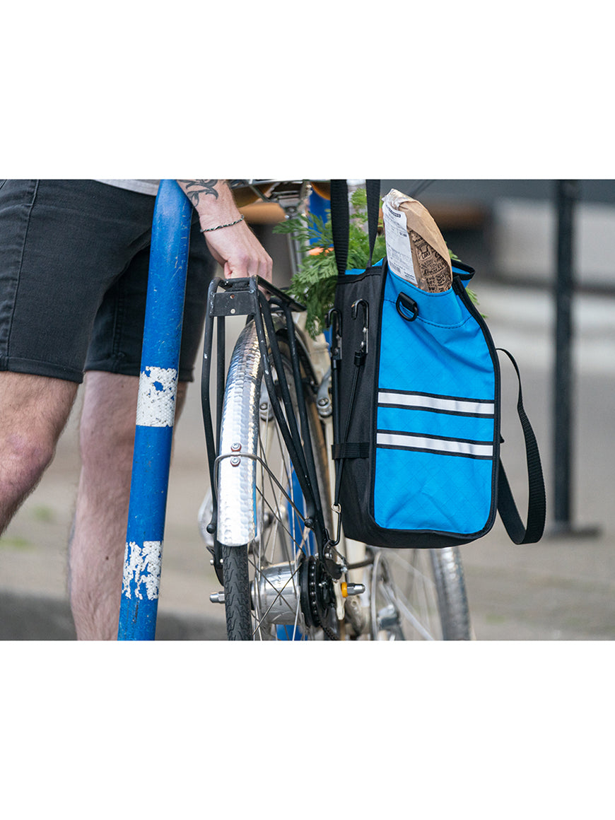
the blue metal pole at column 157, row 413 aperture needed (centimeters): 5
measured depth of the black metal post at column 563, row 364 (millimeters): 3295
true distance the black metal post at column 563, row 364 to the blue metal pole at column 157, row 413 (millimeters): 2046
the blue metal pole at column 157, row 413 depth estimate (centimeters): 148
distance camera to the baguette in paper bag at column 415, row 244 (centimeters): 133
